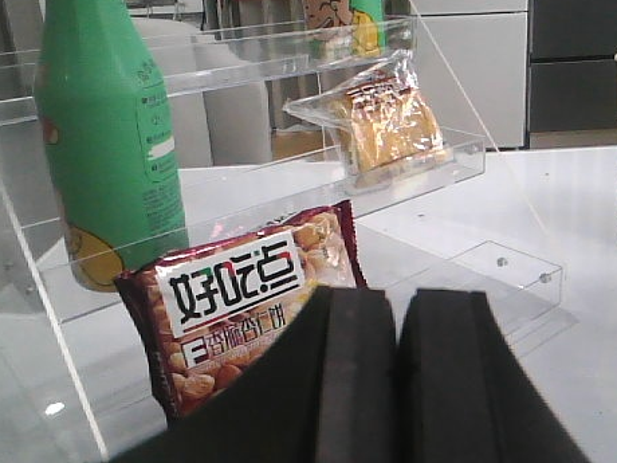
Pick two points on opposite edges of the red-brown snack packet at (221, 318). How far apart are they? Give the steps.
Physical size ~ 13.0 cm
Endpoints: (144, 346), (359, 271)
Apparent size = sqrt((359 - 144)**2 + (346 - 271)**2) = 228 px
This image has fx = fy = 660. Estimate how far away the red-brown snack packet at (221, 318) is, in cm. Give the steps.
Depth = focal length * physical size / apparent size = 660 * 13.0 / 228 = 37.6 cm
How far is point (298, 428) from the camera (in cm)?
7.2
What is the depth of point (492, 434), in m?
0.076
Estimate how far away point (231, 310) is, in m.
0.354
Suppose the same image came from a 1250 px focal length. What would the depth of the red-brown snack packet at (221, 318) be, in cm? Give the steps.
Depth = focal length * physical size / apparent size = 1250 * 13.0 / 228 = 71.3 cm
